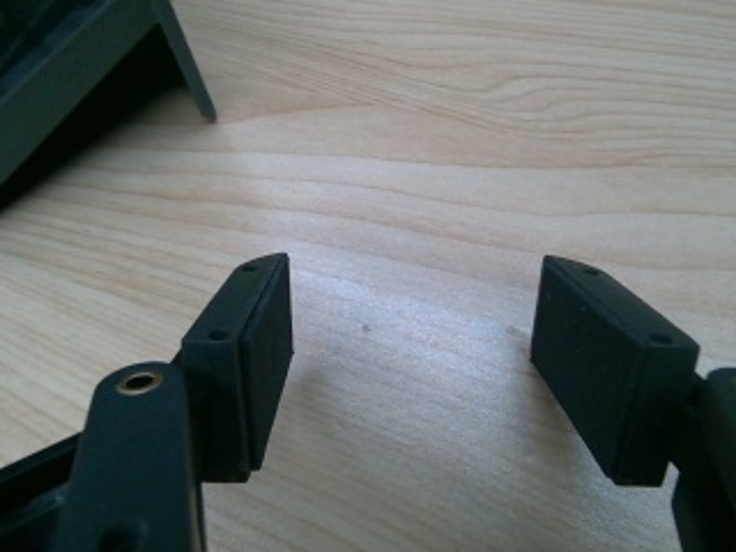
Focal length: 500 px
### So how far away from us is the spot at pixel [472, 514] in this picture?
3.8 inches

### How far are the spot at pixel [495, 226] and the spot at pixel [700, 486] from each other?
3.0 inches

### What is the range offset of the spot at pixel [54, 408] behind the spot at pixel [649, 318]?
1.7 inches

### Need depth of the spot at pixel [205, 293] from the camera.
5.0 inches

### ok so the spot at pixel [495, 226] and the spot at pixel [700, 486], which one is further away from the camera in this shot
The spot at pixel [495, 226]

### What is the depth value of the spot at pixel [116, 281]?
5.2 inches

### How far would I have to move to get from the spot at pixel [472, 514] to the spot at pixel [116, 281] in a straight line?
4.1 inches

